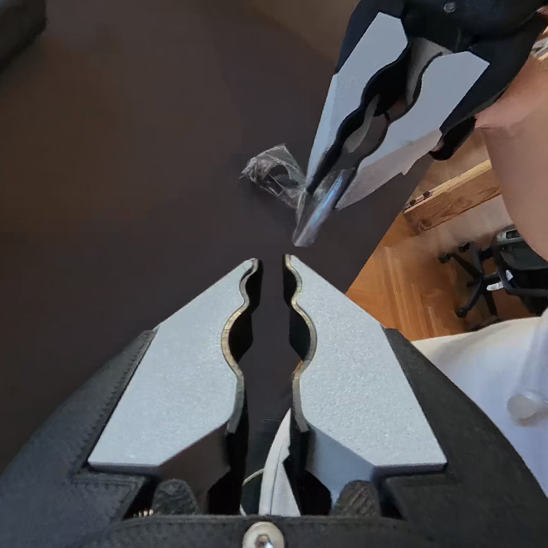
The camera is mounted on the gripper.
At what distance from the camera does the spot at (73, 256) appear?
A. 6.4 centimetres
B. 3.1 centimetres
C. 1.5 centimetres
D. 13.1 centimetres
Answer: D. 13.1 centimetres
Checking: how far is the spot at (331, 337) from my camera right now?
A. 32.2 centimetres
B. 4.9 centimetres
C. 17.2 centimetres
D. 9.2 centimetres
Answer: D. 9.2 centimetres
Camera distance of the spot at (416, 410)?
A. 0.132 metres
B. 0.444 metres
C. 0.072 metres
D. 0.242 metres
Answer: C. 0.072 metres
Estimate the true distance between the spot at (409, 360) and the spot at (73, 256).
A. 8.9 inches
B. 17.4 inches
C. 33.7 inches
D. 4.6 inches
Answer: D. 4.6 inches
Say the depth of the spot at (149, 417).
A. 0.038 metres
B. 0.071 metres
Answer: B. 0.071 metres
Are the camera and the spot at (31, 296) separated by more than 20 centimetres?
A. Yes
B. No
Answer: B. No
